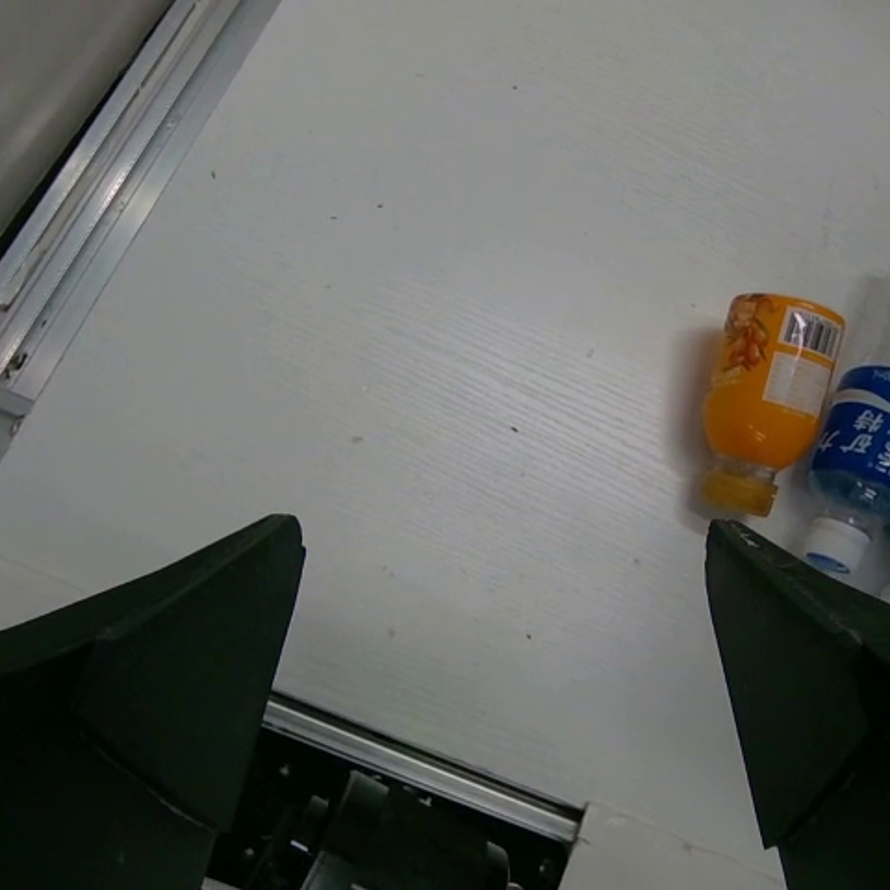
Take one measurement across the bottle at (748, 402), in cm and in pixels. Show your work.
Real size ~ 6.0 cm
Endpoints: (709, 392), (818, 420)
Size in pixels = sqrt((818 - 709)**2 + (420 - 392)**2) = 113 px
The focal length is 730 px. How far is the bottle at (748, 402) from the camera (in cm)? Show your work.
Distance from the camera = focal length * real size / size in pixels = 730 * 6.0 / 113 = 38.8 cm
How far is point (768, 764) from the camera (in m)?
0.111
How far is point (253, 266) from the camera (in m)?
0.402
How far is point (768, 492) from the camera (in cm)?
40.3
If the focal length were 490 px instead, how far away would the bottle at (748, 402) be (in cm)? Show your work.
Distance from the camera = focal length * real size / size in pixels = 490 * 6.0 / 113 = 26.0 cm
